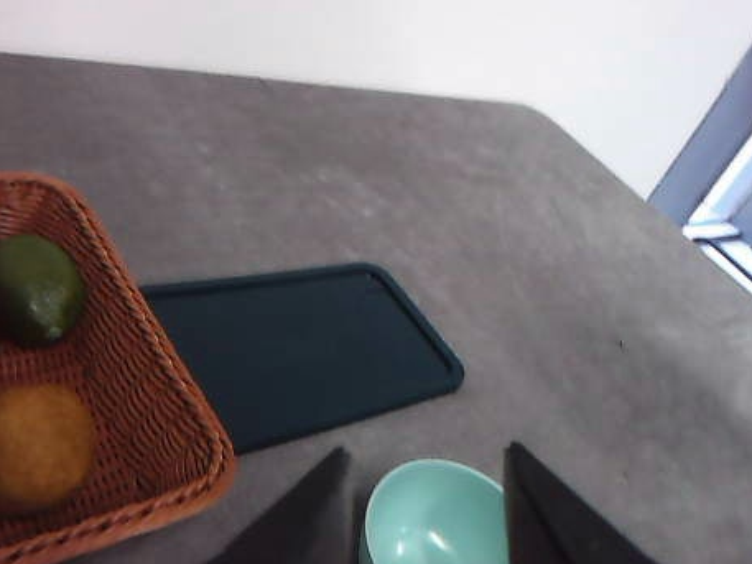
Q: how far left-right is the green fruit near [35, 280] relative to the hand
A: Left: 0.24 metres
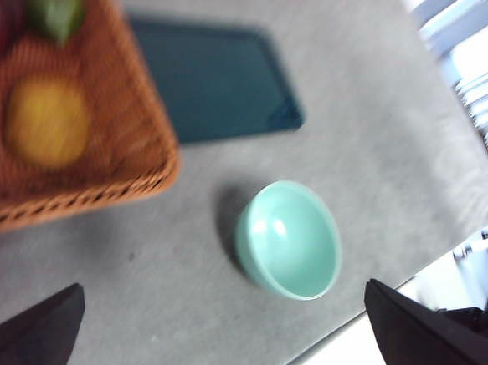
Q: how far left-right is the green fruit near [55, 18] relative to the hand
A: Left: 0.14 metres
